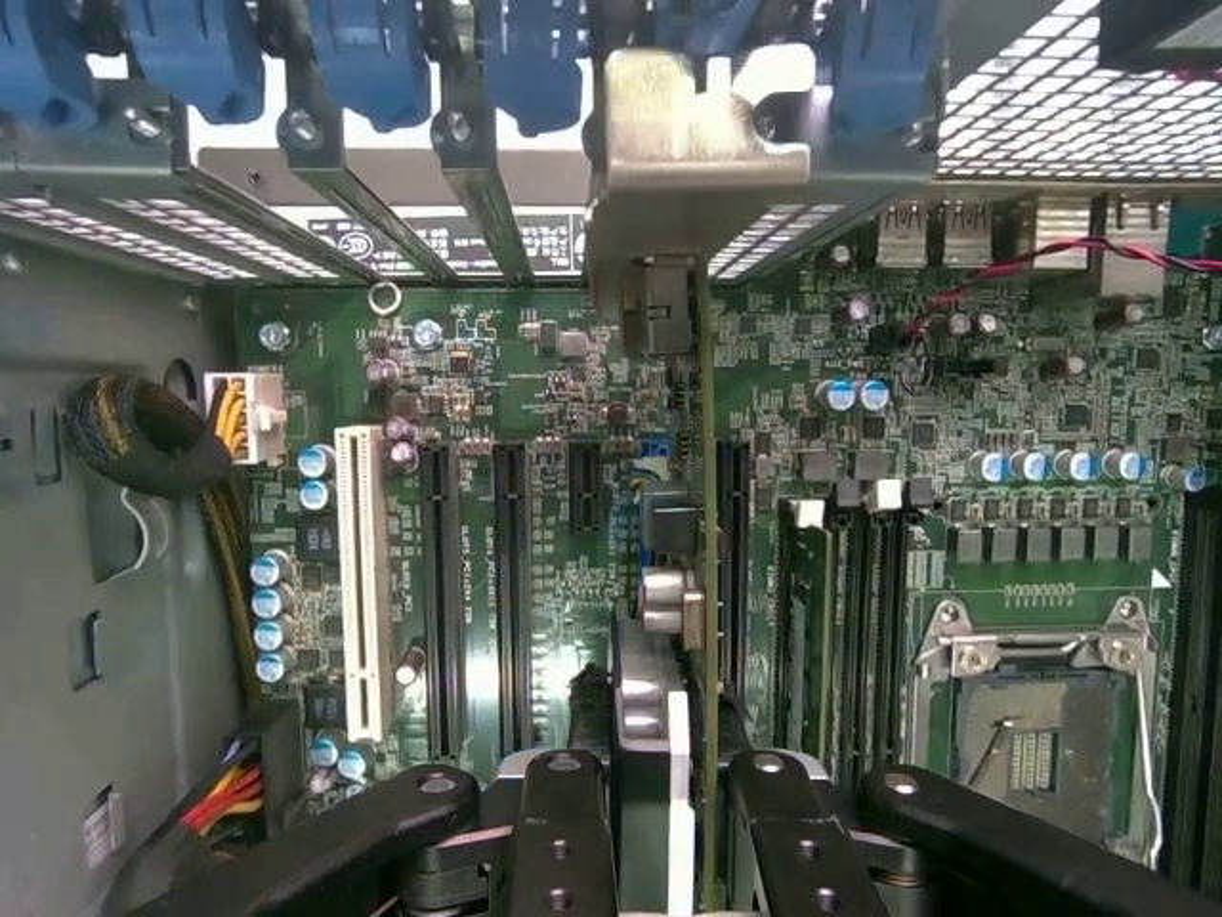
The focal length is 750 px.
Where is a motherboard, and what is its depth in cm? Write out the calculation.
Location: (957, 476)
Edges: (253, 533), (1177, 568)
Size in the image = sqrt((1177 - 253)^2 + (568 - 533)^2) = 925 px
Physical size ≈ 27.3 cm
Distance = focal length * physical size / size in the image = 750 * 27.3 / 925 = 22.1 cm
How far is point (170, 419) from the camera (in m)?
0.166
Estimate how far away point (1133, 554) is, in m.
0.217
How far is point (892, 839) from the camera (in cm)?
9.4
